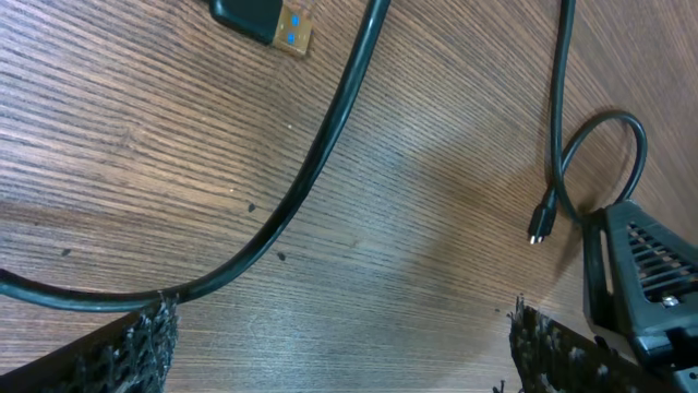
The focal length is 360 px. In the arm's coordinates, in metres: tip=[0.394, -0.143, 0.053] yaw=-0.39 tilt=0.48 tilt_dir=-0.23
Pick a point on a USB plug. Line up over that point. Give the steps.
USB plug: pixel (262, 16)
Where the gripper would land: (277, 226)
Gap right in the picture ≈ -0.002 m
Gap up in the picture ≈ 0.078 m
Picture right, in the arm's axes = (cos(yaw), sin(yaw)) = (cos(-0.39), sin(-0.39)) = (0.925, -0.380)
Picture up, in the arm's axes = (-sin(yaw), cos(yaw)) = (0.380, 0.925)
Move = gap right × picture right + gap up × picture up = -0.002 × (0.925, -0.380) + 0.078 × (0.380, 0.925) = (0.028, 0.073) m
New position = tip + move = (0.394, -0.143) + (0.028, 0.073) = (0.422, -0.070) m
Distance to move = √(0.028² + 0.073²) = 0.078 m
Lined up to begin with (within 0.02 m)? 0.078 ≥ 0.02, so no
